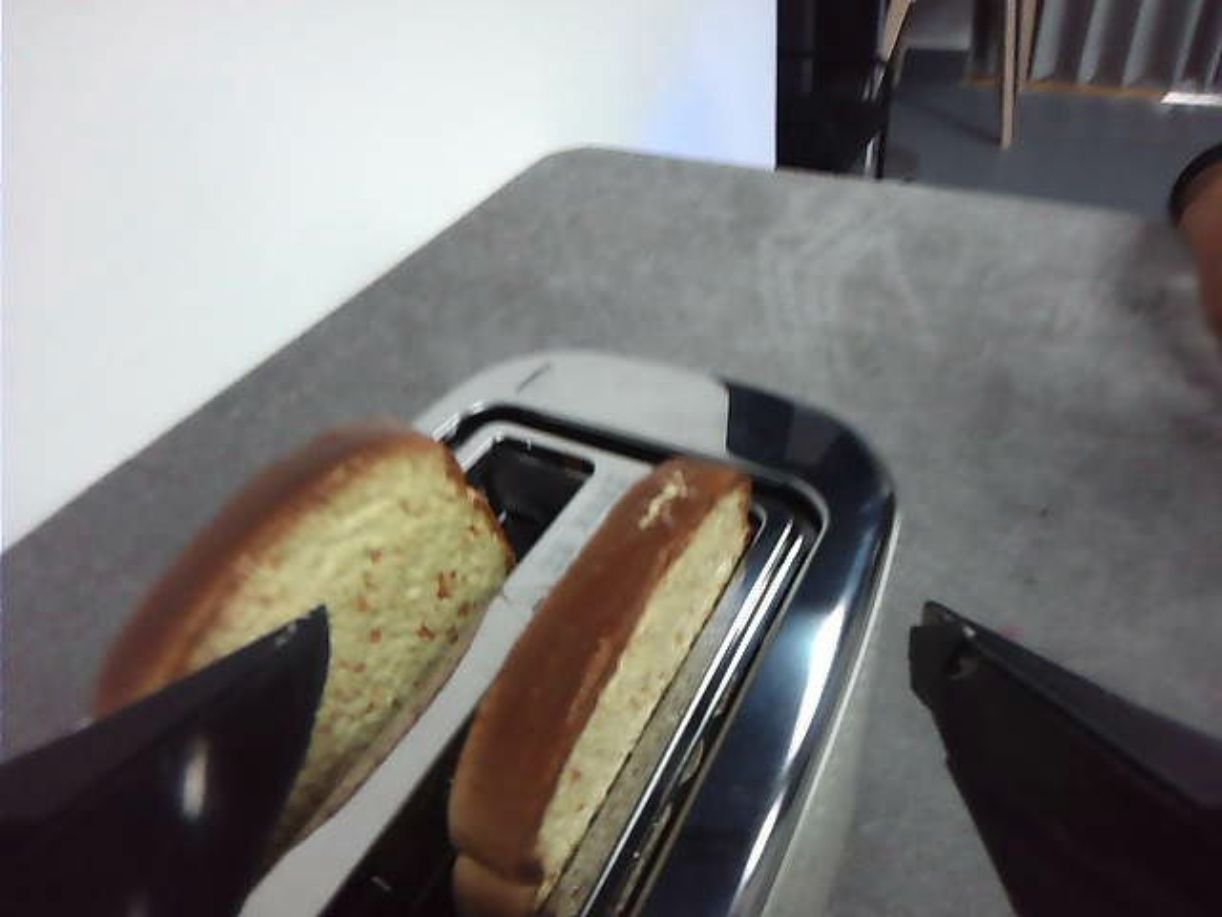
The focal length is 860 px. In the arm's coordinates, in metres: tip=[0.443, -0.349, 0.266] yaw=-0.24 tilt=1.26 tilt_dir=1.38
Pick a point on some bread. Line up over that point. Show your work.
Bread: at (583, 679)
Spot straight below the gripper: (665, 840)
Gap right in the picture ≈ -0.010 m
Gap up in the picture ≈ 0.009 m
Picture right, in the arm's axes = (cos(yaw), sin(yaw)) = (cos(-0.24), sin(-0.24)) = (0.971, -0.238)
Picture up, in the arm's axes = (-sin(yaw), cos(yaw)) = (0.238, 0.971)
Move = gap right × picture right + gap up × picture up = -0.010 × (0.971, -0.238) + 0.009 × (0.238, 0.971) = (-0.008, 0.011) m
Goal = tip + move = (0.443, -0.349) + (-0.008, 0.011) = (0.435, -0.338) m
Distance to move = √((-0.008)² + 0.011²) = 0.014 m
Already lined up (within 0.02 m)? 0.014 < 0.02, so yes
